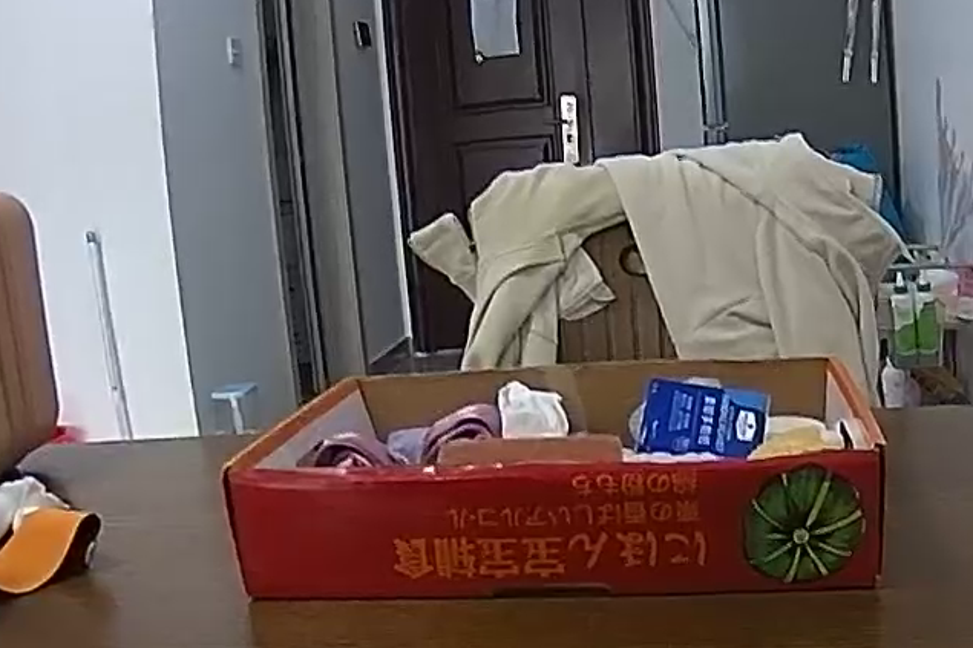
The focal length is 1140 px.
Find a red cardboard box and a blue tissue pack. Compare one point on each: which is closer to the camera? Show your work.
Red cardboard box: at (641, 526), depth ≈ 53.1 cm
Blue tissue pack: at (684, 414), depth ≈ 66.6 cm
Depths: 53.1 < 66.6
Closer to the camera: red cardboard box
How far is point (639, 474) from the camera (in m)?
0.522
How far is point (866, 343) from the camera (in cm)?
129.8
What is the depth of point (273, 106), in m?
3.755
